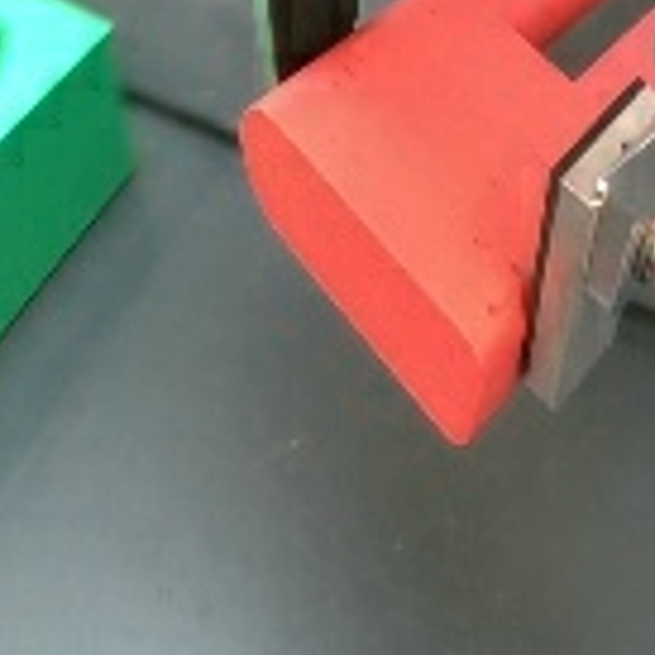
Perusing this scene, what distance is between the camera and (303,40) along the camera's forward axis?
159 mm

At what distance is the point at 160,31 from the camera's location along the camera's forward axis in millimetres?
319

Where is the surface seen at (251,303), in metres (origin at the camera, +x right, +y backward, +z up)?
(-0.027, -0.277, 0.006)

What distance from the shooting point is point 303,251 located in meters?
0.15

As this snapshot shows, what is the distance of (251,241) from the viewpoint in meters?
0.29

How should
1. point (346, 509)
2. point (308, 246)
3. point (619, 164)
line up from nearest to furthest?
point (619, 164)
point (308, 246)
point (346, 509)

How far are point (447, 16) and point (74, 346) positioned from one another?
0.17 meters

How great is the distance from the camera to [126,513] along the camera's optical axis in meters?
0.23

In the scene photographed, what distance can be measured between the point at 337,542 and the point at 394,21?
0.12 m

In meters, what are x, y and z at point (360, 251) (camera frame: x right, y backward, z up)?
(0.006, -0.138, 0.011)

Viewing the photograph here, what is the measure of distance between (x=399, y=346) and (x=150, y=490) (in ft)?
0.41

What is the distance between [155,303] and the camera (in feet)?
0.91

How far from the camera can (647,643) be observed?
0.695 ft

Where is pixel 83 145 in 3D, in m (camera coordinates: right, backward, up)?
(-0.088, -0.279, 0.049)

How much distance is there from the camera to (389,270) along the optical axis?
133mm

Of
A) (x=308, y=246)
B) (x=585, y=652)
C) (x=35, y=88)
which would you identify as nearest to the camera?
(x=308, y=246)

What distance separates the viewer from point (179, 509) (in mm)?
235

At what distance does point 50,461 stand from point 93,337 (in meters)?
0.04

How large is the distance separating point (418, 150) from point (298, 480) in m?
0.12

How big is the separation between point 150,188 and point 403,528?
149 millimetres

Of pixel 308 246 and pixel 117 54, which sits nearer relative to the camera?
pixel 308 246

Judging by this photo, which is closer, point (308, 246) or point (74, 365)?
point (308, 246)

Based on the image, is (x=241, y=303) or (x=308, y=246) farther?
(x=241, y=303)
